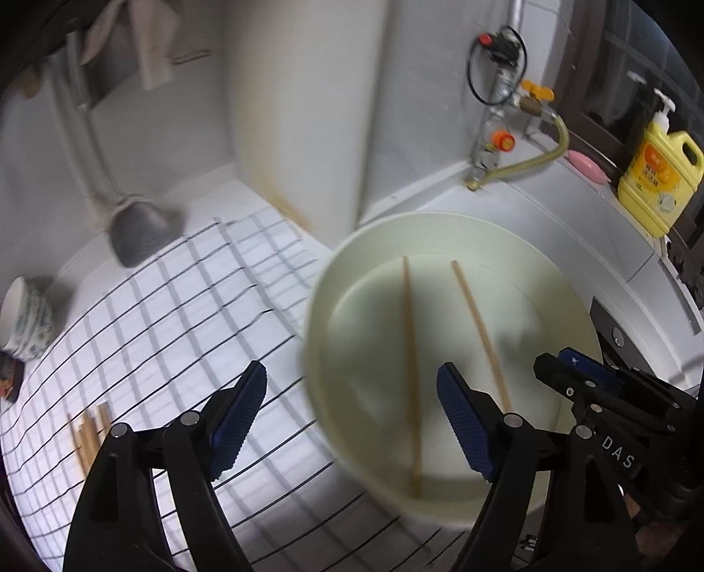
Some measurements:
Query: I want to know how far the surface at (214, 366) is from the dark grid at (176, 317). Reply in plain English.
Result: The vector from the surface at (214, 366) to the dark grid at (176, 317) has a length of 3.3 inches.
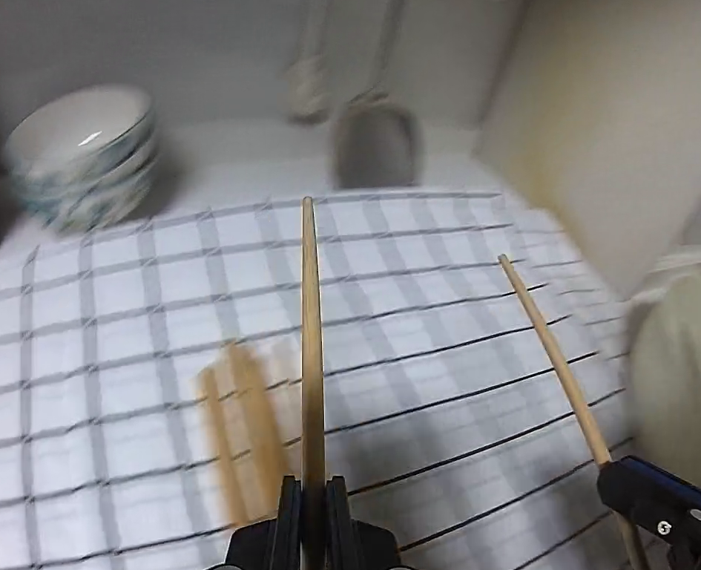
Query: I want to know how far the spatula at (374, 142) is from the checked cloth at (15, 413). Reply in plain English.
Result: The vector from the spatula at (374, 142) to the checked cloth at (15, 413) has a length of 13.9 inches.
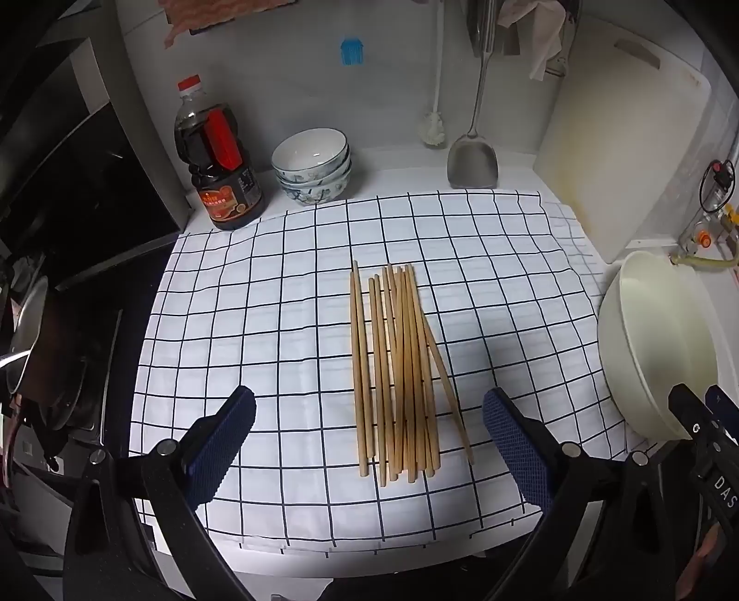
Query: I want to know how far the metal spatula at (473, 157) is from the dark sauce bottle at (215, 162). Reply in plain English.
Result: The vector from the metal spatula at (473, 157) to the dark sauce bottle at (215, 162) has a length of 15.4 inches.
